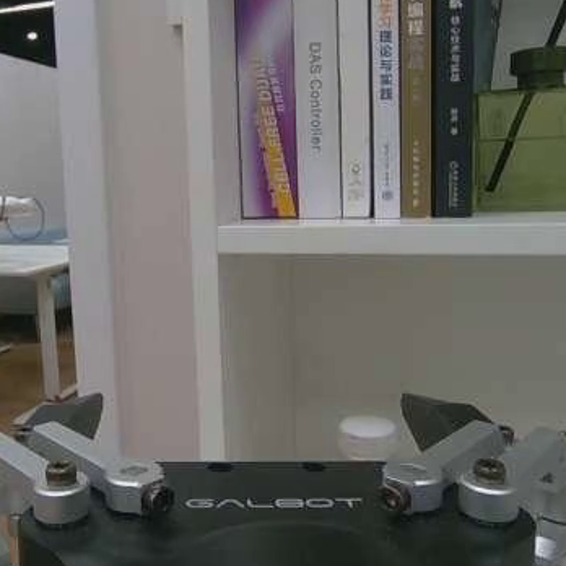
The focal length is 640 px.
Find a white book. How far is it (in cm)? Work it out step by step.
Pixel: (317, 91)
Endpoints: (296, 96), (339, 94)
Span in the image = sqrt((339 - 296)^2 + (96 - 94)^2) = 43 px
Real span ≈ 3.0 cm
Distance from the camera = focal length * real span / span in the image = 640 * 3.0 / 43 = 44.7 cm
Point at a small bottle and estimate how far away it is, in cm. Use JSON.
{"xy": [552, 165], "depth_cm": 45.7}
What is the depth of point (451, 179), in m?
0.424
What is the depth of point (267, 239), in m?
0.419
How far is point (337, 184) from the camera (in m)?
0.452
